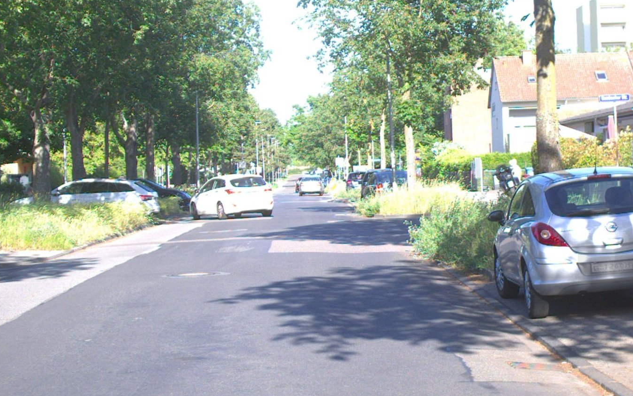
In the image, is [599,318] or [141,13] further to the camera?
[141,13]

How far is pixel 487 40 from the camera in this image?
173 ft

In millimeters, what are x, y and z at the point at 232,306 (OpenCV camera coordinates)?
(-926, 1191, 17733)

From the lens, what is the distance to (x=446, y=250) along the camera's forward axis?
26.4 m

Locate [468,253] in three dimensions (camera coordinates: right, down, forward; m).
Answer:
(2.15, 0.79, 22.71)

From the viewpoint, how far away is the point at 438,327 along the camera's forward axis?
15.8 metres

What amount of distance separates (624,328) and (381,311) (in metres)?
3.23

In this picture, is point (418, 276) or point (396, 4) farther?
point (396, 4)

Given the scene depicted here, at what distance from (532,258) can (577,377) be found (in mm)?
4806

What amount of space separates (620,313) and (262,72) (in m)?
56.4

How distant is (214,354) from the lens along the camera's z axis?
1334 cm

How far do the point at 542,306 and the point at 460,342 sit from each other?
7.27ft

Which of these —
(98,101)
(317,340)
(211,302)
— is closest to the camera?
(317,340)

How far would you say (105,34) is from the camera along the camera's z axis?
46221mm

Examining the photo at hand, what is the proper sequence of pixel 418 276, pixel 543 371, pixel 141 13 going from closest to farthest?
pixel 543 371 → pixel 418 276 → pixel 141 13

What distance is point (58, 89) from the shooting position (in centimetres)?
4862

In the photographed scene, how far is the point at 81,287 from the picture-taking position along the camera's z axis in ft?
69.9

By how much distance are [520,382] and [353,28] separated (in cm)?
4172

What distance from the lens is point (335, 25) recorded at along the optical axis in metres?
53.3

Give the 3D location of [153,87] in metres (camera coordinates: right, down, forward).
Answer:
(-6.14, -4.13, 60.52)

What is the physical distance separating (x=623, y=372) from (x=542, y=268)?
12.2 ft

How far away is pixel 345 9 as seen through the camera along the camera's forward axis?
49.9 metres

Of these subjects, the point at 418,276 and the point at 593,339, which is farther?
the point at 418,276
